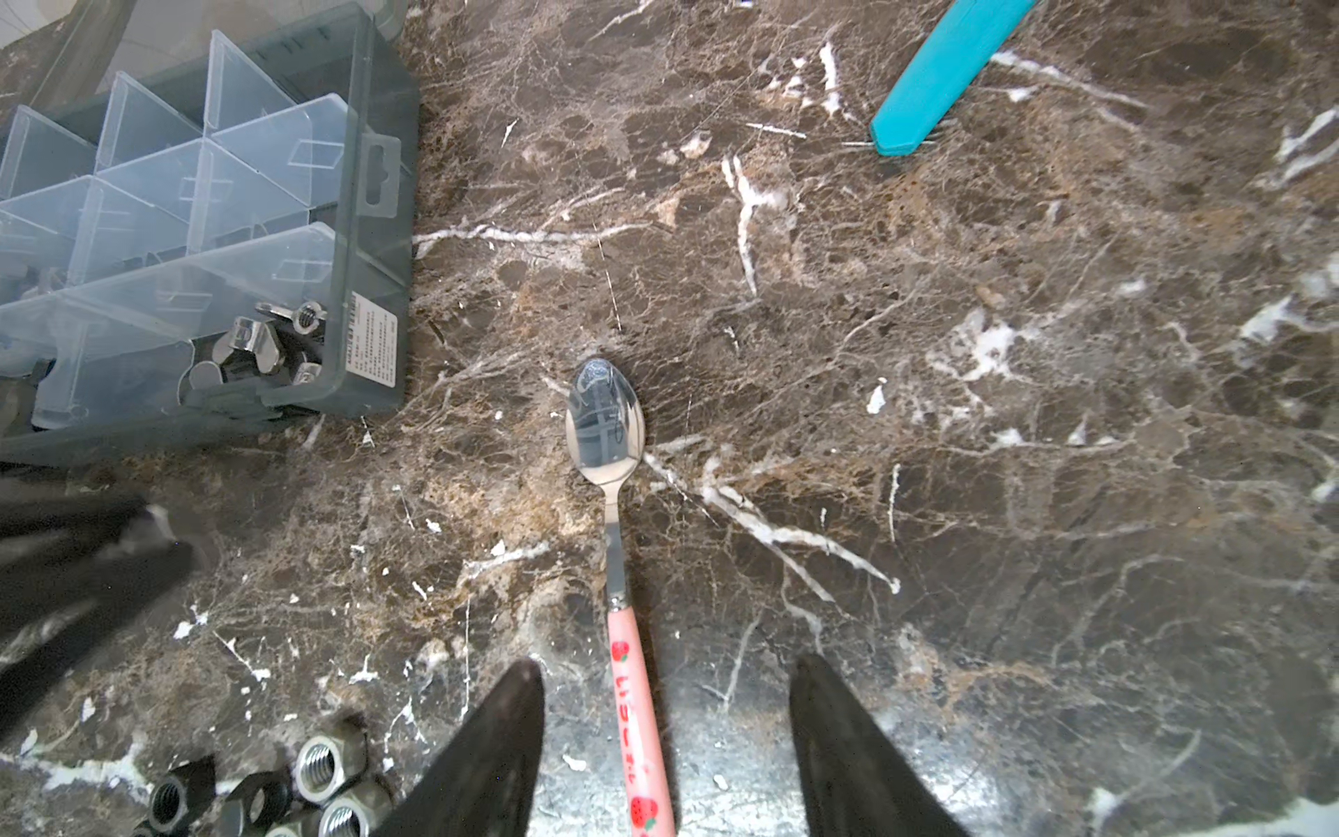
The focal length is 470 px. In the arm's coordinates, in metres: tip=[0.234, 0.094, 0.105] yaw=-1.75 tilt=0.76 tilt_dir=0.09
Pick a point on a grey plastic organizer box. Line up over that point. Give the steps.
Grey plastic organizer box: pixel (216, 190)
Where the gripper would land: (724, 615)
Gap right in the picture ≈ -0.233 m
Gap up in the picture ≈ 0.181 m
Picture right, in the arm's axes = (cos(yaw), sin(yaw)) = (cos(-1.75), sin(-1.75)) = (-0.178, -0.984)
Picture up, in the arm's axes = (-sin(yaw), cos(yaw)) = (0.984, -0.178)
Move = gap right * picture right + gap up * picture up = -0.233 * (-0.178, -0.984) + 0.181 * (0.984, -0.178) = (0.220, 0.197) m
Target = tip + move = (0.234, 0.094) + (0.220, 0.197) = (0.454, 0.291) m
Length of the move = sqrt(0.220^2 + 0.197^2) = 0.295 m
Already lined up (within 0.02 m)? 0.295 >= 0.02, so no
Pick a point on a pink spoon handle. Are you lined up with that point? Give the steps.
Pink spoon handle: pixel (639, 736)
Where the gripper would land: (724, 615)
Gap right in the picture ≈ -0.030 m
Gap up in the picture ≈ -0.038 m
Picture right, in the arm's axes = (cos(yaw), sin(yaw)) = (cos(-1.75), sin(-1.75)) = (-0.178, -0.984)
Picture up, in the arm's axes = (-sin(yaw), cos(yaw)) = (0.984, -0.178)
Move = gap right * picture right + gap up * picture up = -0.030 * (-0.178, -0.984) + (-0.038) * (0.984, -0.178) = (-0.032, 0.036) m
Target = tip + move = (0.234, 0.094) + (-0.032, 0.036) = (0.202, 0.130) m
Length of the move = sqrt((-0.032)^2 + 0.036^2) = 0.048 m
Lined up (within 0.02 m)? 0.048 >= 0.02, so no
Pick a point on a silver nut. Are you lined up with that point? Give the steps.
Silver nut: pixel (332, 757)
Where the gripper would land: (724, 615)
Gap right in the picture ≈ -0.172 m
Gap up in the picture ≈ -0.059 m
Picture right, in the arm's axes = (cos(yaw), sin(yaw)) = (cos(-1.75), sin(-1.75)) = (-0.178, -0.984)
Picture up, in the arm's axes = (-sin(yaw), cos(yaw)) = (0.984, -0.178)
Move = gap right * picture right + gap up * picture up = -0.172 * (-0.178, -0.984) + (-0.059) * (0.984, -0.178) = (-0.027, 0.180) m
Target = tip + move = (0.234, 0.094) + (-0.027, 0.180) = (0.207, 0.274) m
Length of the move = sqrt((-0.027)^2 + 0.180^2) = 0.182 m
Lined up (within 0.02 m)? 0.182 >= 0.02, so no
